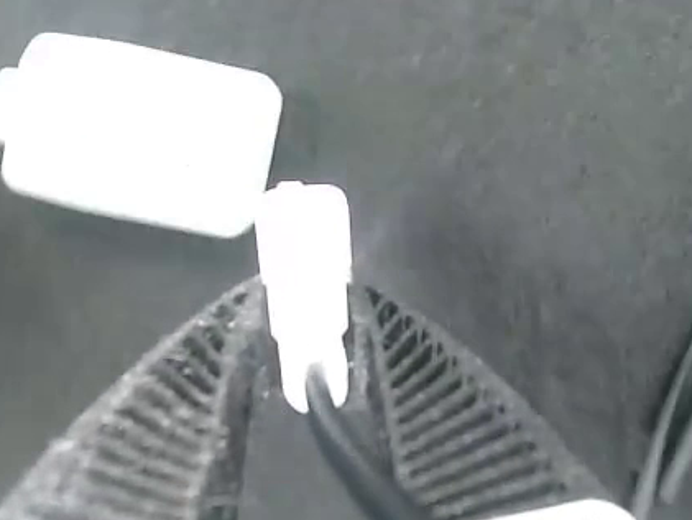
From where the picture was taken, the surface at (314, 33) is about 15.8 cm away.
The camera sees the surface at (138, 229) at a depth of 16.6 cm.
Comparing how far the surface at (226, 147) and the surface at (515, 417) are from the camera, the nearer is the surface at (515, 417).
In camera coordinates, the surface at (188, 203) has a depth of 14.7 cm.
In this image, the depth of the surface at (130, 288) is roughly 16.9 cm.
The depth of the surface at (239, 124) is 14.5 cm.
The direct distance between the surface at (226, 147) and the surface at (188, 203) works out to 1.3 cm.
